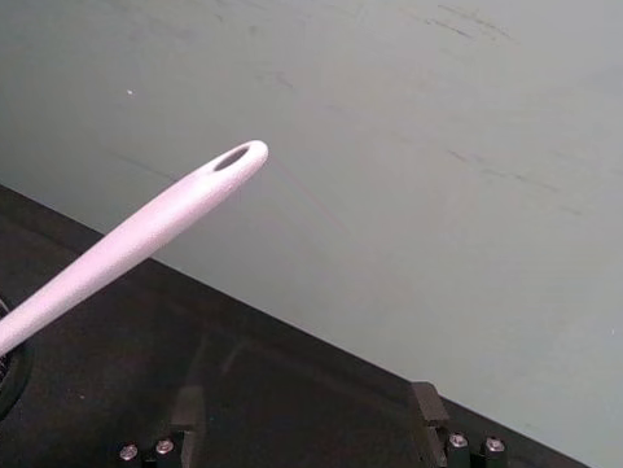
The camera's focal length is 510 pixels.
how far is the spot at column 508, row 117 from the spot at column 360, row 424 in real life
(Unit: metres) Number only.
0.40

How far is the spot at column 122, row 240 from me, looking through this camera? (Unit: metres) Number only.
0.15

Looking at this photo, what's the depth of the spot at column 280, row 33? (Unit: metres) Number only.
0.63

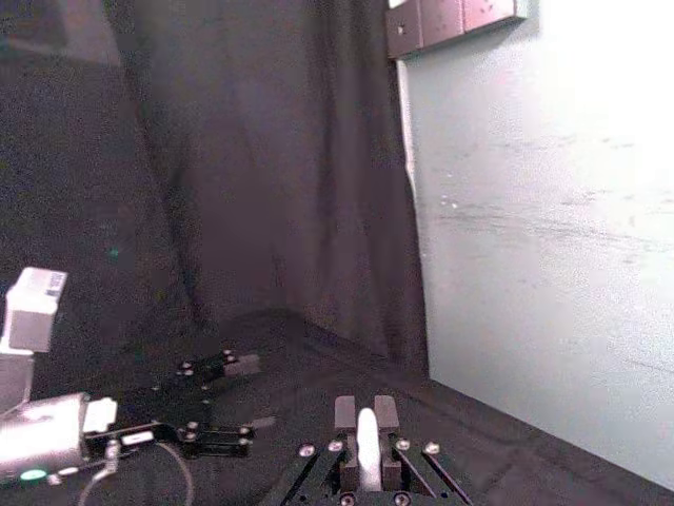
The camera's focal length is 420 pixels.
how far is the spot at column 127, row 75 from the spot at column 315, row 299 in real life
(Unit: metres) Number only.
0.56

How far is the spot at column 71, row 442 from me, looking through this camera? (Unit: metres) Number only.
0.33

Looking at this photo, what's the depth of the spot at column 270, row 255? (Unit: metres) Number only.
0.89

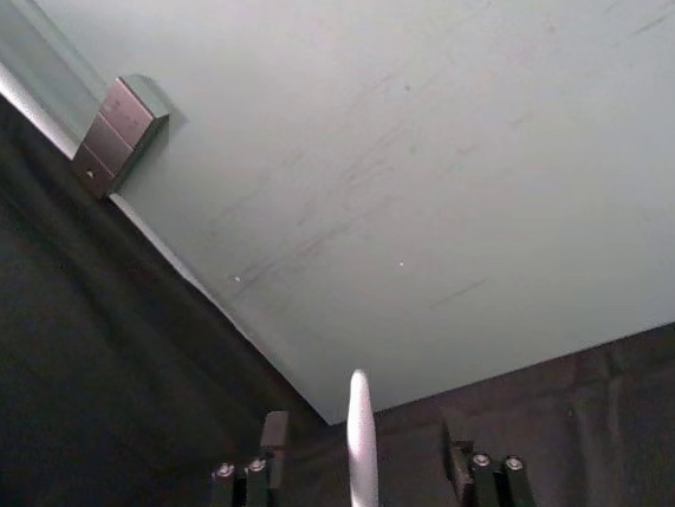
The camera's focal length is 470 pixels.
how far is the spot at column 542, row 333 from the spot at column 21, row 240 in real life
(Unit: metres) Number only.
0.95

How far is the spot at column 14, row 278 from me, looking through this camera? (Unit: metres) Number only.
0.85

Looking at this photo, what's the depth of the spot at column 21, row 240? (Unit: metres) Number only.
0.87

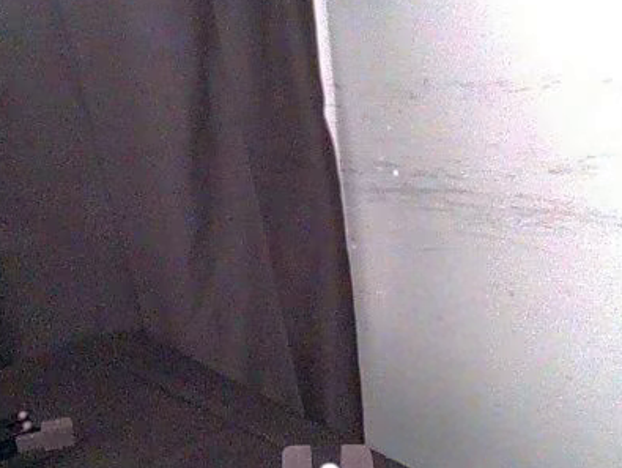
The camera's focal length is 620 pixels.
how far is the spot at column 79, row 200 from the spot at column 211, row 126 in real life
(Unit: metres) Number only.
0.20

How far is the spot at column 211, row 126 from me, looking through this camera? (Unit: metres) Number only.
0.85

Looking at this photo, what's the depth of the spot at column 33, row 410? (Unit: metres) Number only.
0.67

